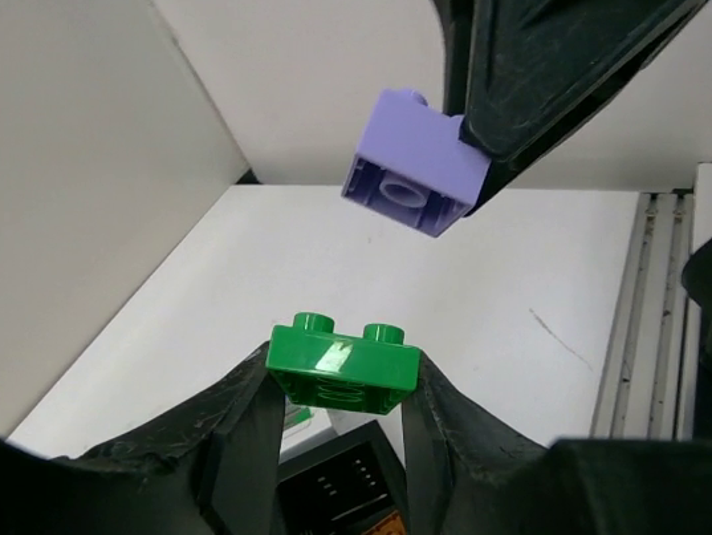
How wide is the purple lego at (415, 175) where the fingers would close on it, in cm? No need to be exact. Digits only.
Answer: 3
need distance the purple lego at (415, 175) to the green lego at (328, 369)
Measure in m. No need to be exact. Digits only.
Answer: 0.05
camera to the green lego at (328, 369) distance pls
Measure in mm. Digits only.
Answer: 109
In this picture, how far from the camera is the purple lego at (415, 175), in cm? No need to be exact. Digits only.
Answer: 12
